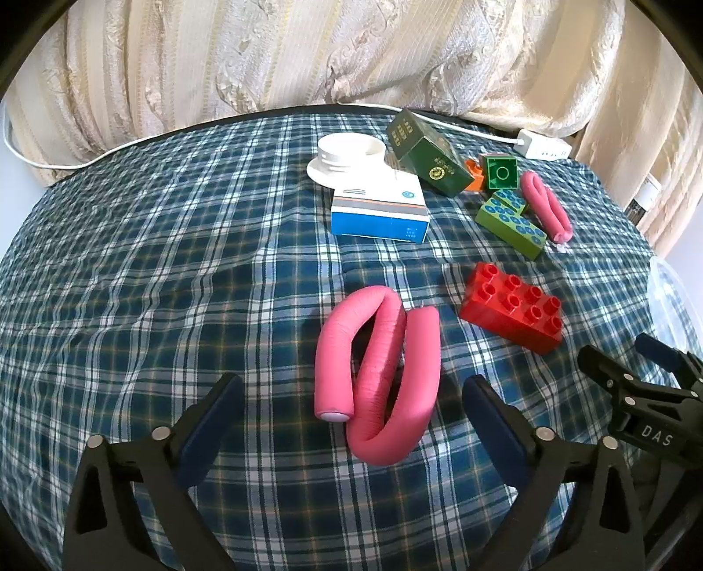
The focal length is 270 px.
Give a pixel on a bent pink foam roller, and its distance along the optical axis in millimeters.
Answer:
[378,373], 107 millimeters

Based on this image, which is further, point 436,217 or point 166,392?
point 436,217

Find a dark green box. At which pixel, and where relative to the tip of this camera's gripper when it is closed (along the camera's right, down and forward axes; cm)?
[428, 153], offset (5.8, -14.3, 4.8)

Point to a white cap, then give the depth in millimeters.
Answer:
[349,160], 167 millimeters

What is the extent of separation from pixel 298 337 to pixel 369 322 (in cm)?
3.6

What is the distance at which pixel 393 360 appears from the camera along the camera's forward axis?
112 millimetres

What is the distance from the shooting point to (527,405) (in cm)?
11.5

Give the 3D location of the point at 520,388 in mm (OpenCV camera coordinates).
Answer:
(92, 50, 121)

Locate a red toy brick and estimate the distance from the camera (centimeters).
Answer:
(512, 314), 12.8 centimeters

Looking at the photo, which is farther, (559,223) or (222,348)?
(559,223)

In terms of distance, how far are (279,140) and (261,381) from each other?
0.27 meters

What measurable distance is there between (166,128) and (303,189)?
0.36 m

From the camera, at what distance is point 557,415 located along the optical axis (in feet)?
0.36

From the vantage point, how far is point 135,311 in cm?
12.8

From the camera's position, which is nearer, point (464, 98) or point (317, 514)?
point (317, 514)

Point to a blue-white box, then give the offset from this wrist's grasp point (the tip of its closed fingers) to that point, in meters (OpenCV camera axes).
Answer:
[378,211], offset (0.017, -0.089, 0.034)

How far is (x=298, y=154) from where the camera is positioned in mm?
245

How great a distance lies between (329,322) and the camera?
0.387 feet

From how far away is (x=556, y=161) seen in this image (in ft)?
1.19

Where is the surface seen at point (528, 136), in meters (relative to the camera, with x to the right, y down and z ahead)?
(0.280, -0.255, 0.305)

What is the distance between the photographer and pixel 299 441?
102 millimetres

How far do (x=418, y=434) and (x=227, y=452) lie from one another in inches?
3.18
